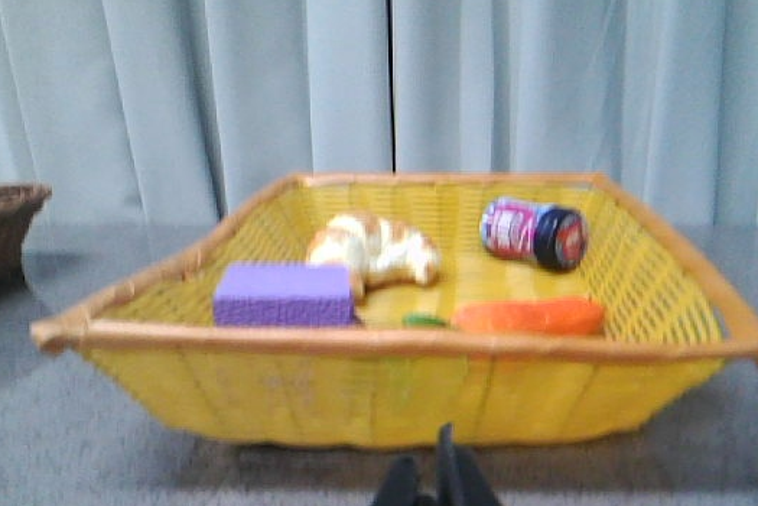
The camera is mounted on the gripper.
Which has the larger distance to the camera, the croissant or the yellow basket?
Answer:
The croissant
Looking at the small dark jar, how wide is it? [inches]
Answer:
1.8 inches
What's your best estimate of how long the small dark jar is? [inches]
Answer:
3.5 inches
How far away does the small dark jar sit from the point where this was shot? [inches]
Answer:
21.6 inches
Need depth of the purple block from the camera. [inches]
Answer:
12.7 inches
